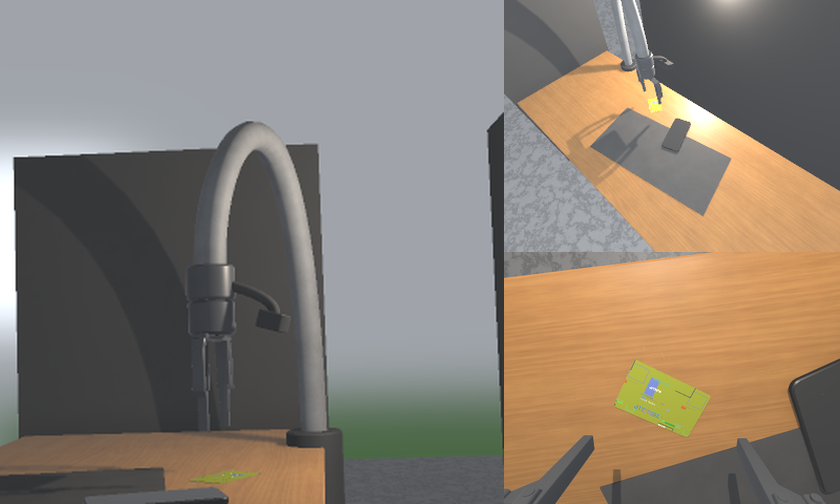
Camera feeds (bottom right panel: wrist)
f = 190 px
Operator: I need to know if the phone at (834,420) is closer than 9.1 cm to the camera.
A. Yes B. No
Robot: B
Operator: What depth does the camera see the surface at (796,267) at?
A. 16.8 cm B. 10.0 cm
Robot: A
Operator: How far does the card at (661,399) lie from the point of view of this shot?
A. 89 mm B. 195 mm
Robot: B
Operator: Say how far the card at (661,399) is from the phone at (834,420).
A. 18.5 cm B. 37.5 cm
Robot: A
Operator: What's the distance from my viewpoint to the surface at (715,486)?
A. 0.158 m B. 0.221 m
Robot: B
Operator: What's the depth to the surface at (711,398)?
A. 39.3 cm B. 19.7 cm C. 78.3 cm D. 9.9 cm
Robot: B
